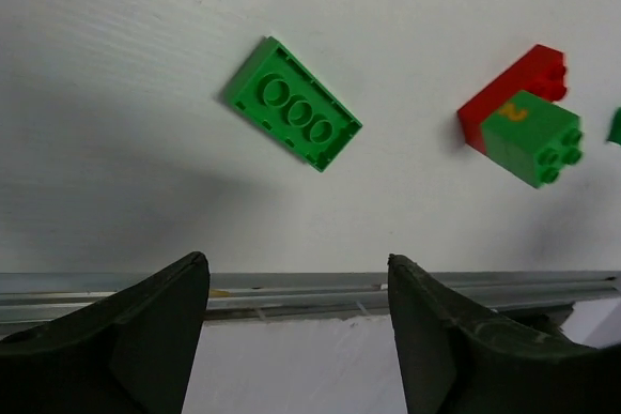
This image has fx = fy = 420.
Prompt: In the photo, does the green brick @ [273, 91] sit to the right or to the left of the fingertips?
Response: Left

Prompt: In the photo, do the fingertips sit to the right or to the left of the red lego @ [539, 72]?
Response: Left

